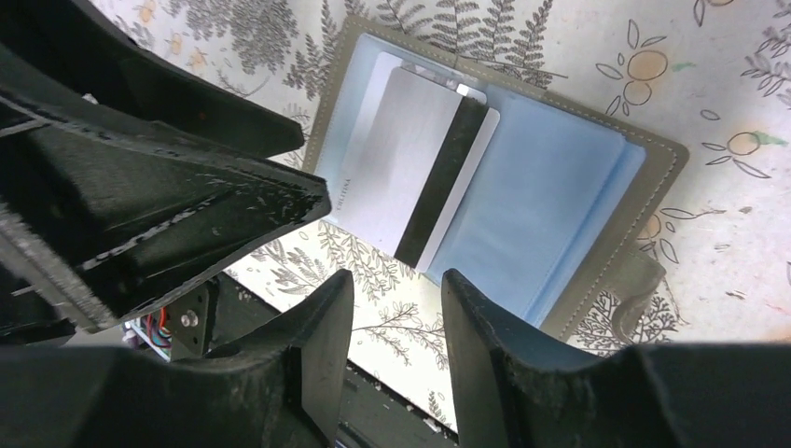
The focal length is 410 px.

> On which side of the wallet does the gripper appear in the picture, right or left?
Left
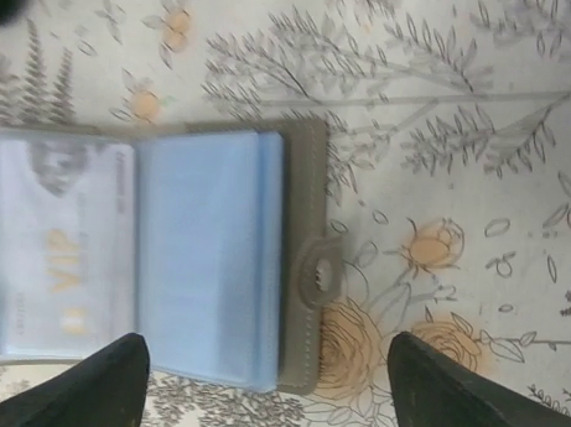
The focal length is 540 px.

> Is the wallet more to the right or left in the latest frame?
Left
